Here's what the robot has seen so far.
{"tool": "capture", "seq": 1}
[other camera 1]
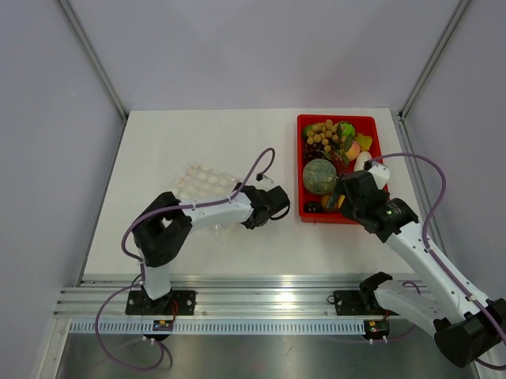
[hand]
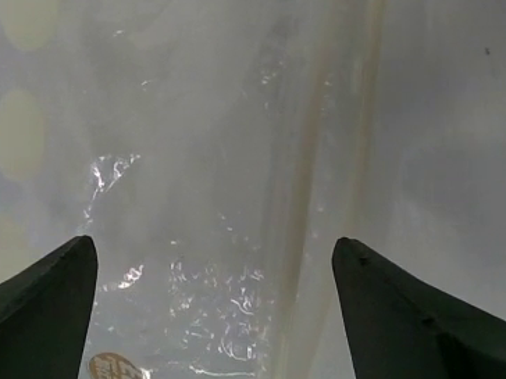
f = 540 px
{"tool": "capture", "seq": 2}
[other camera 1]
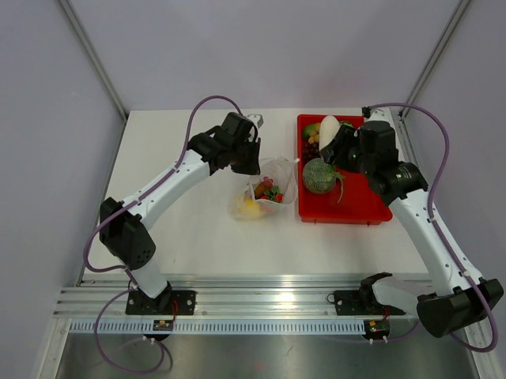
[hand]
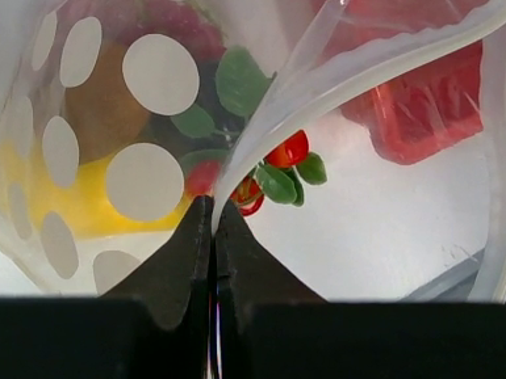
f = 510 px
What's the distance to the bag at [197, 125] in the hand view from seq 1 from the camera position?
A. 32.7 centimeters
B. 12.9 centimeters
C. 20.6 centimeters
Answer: C
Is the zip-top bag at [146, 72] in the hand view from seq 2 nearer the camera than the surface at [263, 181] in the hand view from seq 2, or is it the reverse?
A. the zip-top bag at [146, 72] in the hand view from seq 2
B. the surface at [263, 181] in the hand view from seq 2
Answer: A
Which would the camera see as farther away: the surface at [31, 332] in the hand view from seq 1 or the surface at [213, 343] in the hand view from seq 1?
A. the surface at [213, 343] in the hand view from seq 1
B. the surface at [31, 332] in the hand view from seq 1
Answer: A
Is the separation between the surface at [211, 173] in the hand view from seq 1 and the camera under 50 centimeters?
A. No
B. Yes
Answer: B
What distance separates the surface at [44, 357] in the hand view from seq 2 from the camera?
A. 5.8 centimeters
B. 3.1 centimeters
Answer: B
